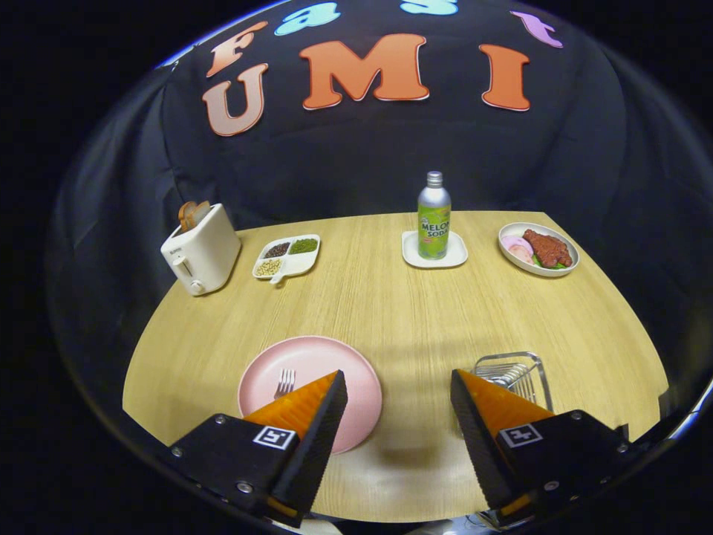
How far away from the viewer does the fork at (284, 382) sit? -> 302 mm.
How far into the scene is the desk at (408, 312), counting from the camera? -> 385 mm.
I'd like to know which is nearer the camera: the soda bottle at (434, 215) or the small square coaster at (456, 256). -> The soda bottle.
I want to know how far the pink plate at (356, 375) is from the divided snack tray at (287, 256). -> 356 mm.
How far into the scene is the divided snack tray at (287, 256), counting from the camera? -> 551 mm.
Tell me the distance between the camera and pixel (318, 331). -> 384 mm.
How much more distant than pixel (248, 390) is pixel (327, 275)? -> 223 mm.
